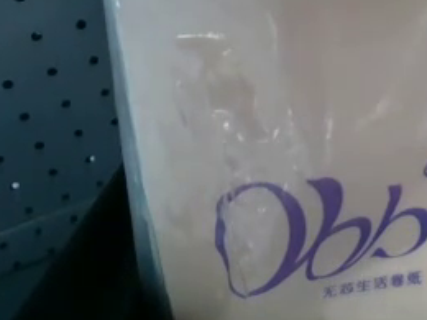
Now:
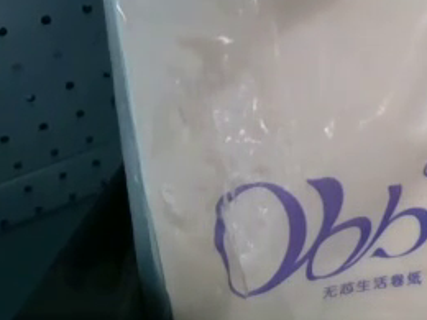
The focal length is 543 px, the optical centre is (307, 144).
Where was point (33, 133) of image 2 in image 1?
[50, 176]
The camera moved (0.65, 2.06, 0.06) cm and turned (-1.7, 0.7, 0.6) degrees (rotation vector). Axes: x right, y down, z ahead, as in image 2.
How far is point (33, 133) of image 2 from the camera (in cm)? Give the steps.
Match in image 1: (50, 176)
Lens distortion: small
With the camera's turn undone = (50, 176) rotated by (1.7, -0.7, -0.6) degrees = (42, 163)
Shift in y = 163 - 133 = 30 px
Pixels from centre = 163 - 144 = 19 px
Depth = (focal length * move down - pixels from centre * move ahead) / shift = (543 * 2.06 - 19 * 0.06) / 30 = (1118.58 - 1.14) / 30 = 1117.44 / 30 = 37.2 cm
